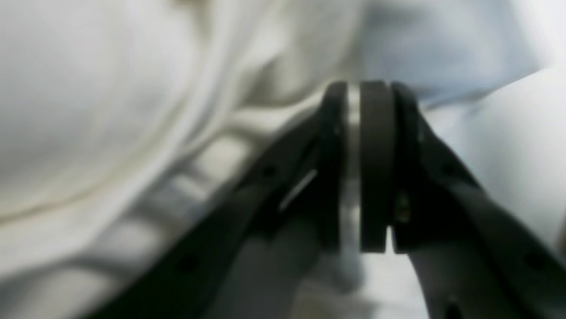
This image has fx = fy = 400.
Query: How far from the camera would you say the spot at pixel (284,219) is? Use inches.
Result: It's about 3.2 in away.
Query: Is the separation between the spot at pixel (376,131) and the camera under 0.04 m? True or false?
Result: false
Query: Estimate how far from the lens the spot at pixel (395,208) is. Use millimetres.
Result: Approximately 96 mm.
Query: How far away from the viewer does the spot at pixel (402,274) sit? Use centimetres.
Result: Roughly 14.5 cm.
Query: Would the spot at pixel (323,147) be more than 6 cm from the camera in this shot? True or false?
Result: true
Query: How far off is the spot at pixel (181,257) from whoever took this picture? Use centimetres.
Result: 6.7 cm or so.
